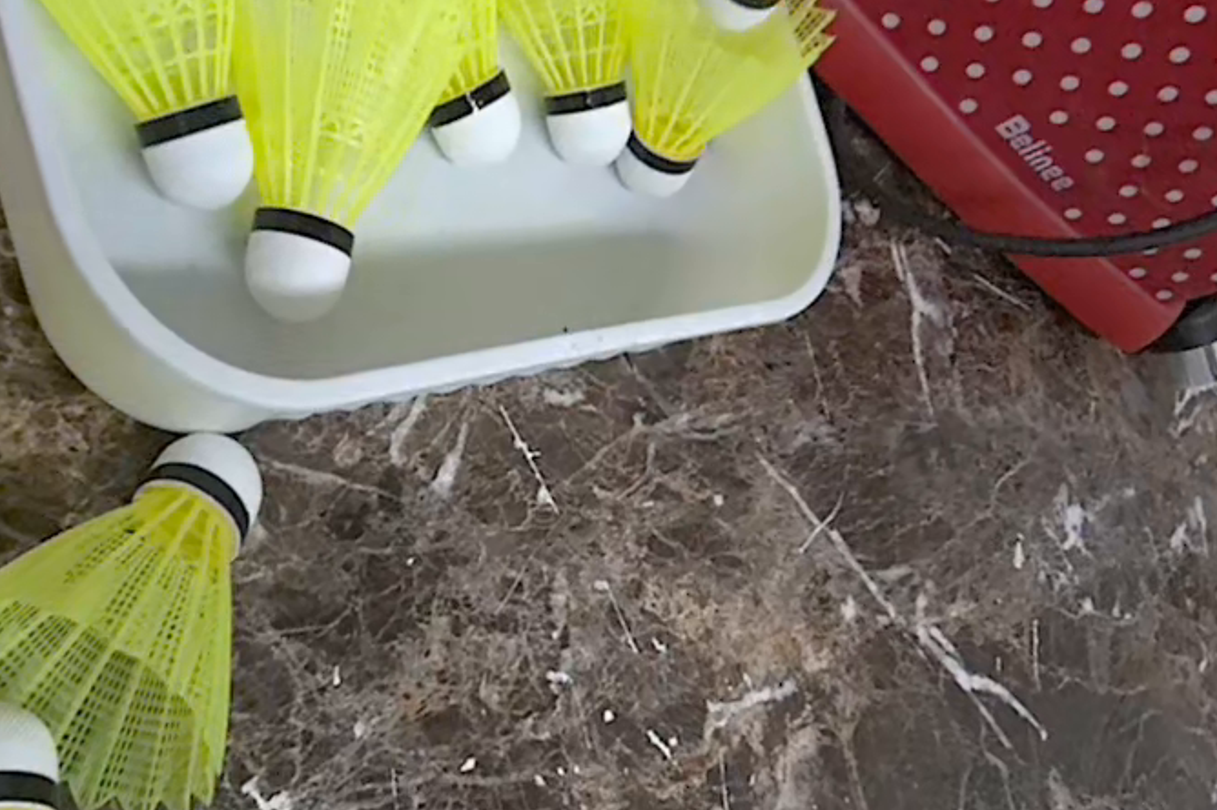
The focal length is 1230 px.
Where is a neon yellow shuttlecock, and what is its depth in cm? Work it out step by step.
Location: (93, 637)
Endpoints: (64, 533), (223, 756)
Size in the image = √((223 - 64)² + (756 - 533)²) = 274 px
True size ≈ 5.3 cm
Distance = focal length · true size / size in the image = 1230 · 5.3 / 274 = 23.8 cm
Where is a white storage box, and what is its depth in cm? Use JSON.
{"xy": [520, 266], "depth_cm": 38.2}
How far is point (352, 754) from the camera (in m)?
0.314
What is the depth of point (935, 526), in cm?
47.9
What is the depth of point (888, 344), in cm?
49.0
